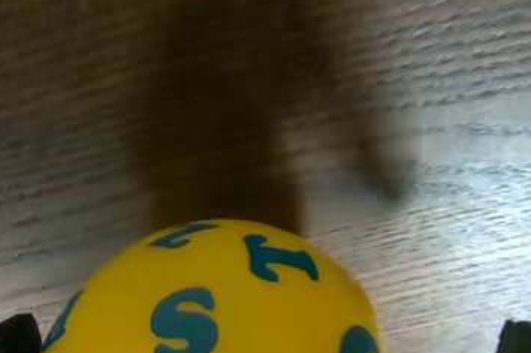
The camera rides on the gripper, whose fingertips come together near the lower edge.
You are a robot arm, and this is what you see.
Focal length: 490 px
What distance separates the yellow lettered ball from the camera (inches)? Roughly is fine. Answer in JSON.
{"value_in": 3}
gripper cam: up or down to line up with the yellow lettered ball? Answer in JSON.
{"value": "up"}
